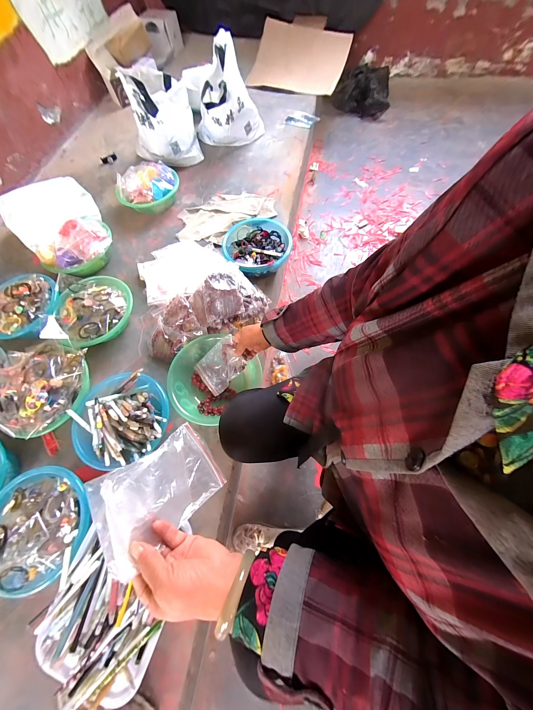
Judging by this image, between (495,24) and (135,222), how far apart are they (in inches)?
92.96

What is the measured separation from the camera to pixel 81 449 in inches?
21.46

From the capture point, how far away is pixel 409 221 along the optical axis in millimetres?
1139

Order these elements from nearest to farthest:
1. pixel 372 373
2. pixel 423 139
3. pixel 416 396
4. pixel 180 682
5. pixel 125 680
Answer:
1. pixel 416 396
2. pixel 372 373
3. pixel 125 680
4. pixel 180 682
5. pixel 423 139

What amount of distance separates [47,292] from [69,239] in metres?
0.208

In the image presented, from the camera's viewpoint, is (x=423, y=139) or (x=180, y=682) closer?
(x=180, y=682)

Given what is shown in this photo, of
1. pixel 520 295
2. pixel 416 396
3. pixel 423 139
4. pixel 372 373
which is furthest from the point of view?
pixel 423 139

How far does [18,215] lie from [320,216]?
124.6 centimetres

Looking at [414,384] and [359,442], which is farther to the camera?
[359,442]

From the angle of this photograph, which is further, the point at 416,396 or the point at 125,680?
the point at 125,680

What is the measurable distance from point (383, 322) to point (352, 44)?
222.4 centimetres

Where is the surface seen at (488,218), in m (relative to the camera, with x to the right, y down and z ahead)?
(0.130, -0.080, 0.142)

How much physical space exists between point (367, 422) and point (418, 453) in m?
0.053

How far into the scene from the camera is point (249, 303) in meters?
0.675

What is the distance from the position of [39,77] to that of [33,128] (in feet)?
0.785

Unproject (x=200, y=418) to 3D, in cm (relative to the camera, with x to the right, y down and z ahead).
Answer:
(-16.0, 15.5, 58.7)

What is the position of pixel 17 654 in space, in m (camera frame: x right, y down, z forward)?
(-0.498, 0.600, 0.482)

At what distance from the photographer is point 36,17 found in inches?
43.01

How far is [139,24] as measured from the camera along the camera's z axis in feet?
4.166

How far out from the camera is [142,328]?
2.525 feet

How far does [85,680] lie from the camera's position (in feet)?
1.341

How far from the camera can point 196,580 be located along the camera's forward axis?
25.1 centimetres

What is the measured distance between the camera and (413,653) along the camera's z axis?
0.204 m
